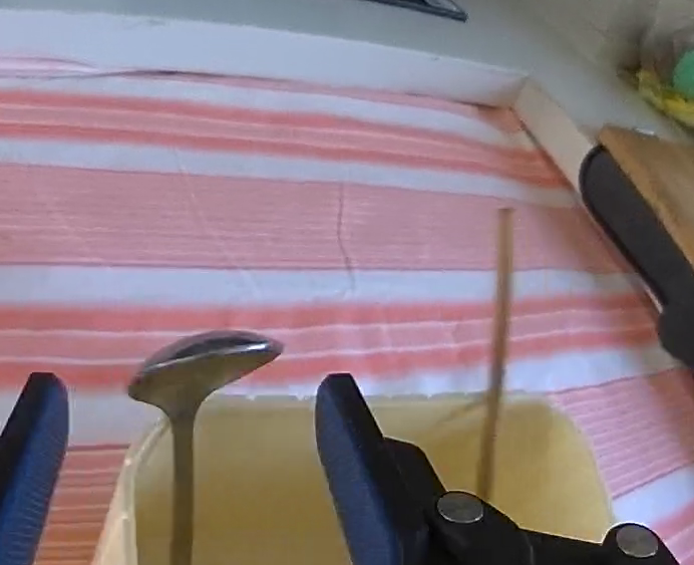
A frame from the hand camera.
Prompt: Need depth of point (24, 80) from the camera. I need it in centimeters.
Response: 39.0 cm.

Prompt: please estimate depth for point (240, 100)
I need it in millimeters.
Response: 477 mm.

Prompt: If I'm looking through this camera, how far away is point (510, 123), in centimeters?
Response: 64.8 cm.

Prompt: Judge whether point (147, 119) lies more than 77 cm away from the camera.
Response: No.

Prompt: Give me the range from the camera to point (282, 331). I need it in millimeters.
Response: 347 mm.

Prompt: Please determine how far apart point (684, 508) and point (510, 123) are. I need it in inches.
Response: 16.8 in.

